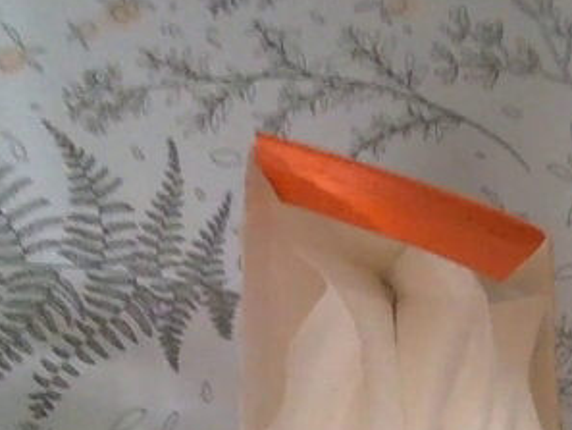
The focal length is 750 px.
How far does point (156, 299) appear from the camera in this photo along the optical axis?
25.5 centimetres

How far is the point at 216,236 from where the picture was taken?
0.848ft

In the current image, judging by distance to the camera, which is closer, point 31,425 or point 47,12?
point 31,425

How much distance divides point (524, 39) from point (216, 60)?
4.36 inches

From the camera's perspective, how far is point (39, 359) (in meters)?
0.253

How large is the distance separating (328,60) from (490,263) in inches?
6.41

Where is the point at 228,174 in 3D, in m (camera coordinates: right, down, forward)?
(-0.019, -0.014, 0.263)

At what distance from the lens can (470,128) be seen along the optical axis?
0.260 m

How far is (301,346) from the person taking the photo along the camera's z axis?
0.445 ft

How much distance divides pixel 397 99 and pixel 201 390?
119 millimetres

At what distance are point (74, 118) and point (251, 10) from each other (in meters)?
0.072

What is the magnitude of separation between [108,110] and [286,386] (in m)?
0.163

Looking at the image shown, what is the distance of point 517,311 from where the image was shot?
0.408ft

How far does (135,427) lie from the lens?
0.246 metres

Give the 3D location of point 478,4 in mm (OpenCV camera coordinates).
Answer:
(70, -77, 271)

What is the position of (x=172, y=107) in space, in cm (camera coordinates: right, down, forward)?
(-3.8, -3.7, 27.0)

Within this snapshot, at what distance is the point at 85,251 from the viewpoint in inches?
10.26

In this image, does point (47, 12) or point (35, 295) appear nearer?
point (35, 295)

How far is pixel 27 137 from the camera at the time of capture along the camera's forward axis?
27.2 centimetres

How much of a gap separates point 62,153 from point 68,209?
2.0cm
